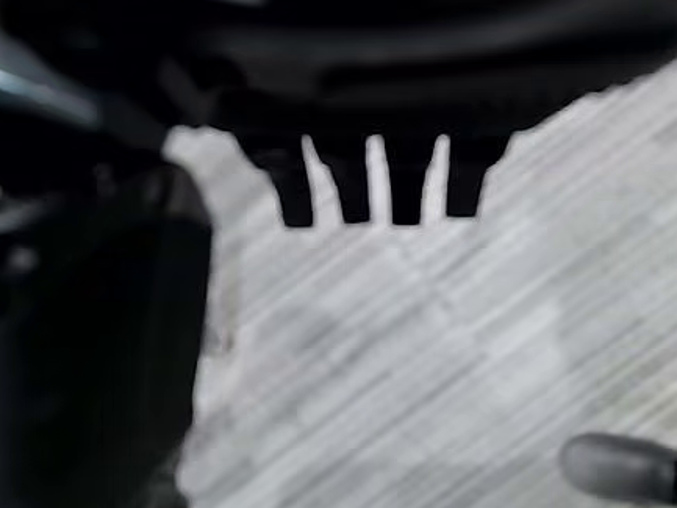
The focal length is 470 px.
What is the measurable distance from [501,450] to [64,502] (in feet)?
1.968

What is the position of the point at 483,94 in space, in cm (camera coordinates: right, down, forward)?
(2.0, -2.2, 6.4)

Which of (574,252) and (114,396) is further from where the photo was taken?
(574,252)

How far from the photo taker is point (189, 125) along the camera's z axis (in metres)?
0.072

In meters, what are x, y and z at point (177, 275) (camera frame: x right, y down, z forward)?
(-0.023, 0.003, 0.071)

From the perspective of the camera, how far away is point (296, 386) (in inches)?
25.32

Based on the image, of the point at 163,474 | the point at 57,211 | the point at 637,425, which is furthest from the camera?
the point at 637,425

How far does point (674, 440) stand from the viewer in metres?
0.527

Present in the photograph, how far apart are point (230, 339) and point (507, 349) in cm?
36.9

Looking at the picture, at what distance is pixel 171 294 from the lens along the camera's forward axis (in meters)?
0.071

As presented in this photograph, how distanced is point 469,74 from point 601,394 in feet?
1.992

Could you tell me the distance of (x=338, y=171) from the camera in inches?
4.45

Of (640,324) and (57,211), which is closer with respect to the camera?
(57,211)

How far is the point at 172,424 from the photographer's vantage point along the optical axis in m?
0.079

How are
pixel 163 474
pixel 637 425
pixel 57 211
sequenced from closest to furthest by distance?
pixel 57 211, pixel 163 474, pixel 637 425

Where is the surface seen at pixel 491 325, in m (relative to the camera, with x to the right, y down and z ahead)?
(0.195, 0.092, 0.583)

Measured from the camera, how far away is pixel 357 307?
62.8 cm

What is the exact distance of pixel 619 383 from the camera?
543 mm

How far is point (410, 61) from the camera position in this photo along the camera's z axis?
0.054 metres

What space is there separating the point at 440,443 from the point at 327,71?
61.0 cm

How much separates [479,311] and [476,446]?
166 millimetres
